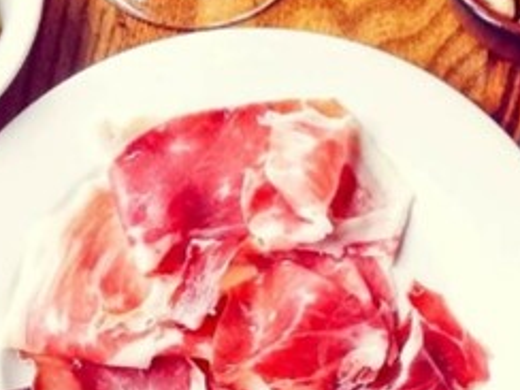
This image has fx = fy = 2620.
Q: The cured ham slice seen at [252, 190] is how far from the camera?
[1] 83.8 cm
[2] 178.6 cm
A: [1] 83.8 cm
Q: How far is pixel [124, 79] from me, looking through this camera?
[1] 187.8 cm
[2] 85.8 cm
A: [2] 85.8 cm
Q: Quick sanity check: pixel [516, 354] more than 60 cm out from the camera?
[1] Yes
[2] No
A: [1] Yes
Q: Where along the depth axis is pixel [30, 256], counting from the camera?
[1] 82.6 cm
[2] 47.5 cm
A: [1] 82.6 cm
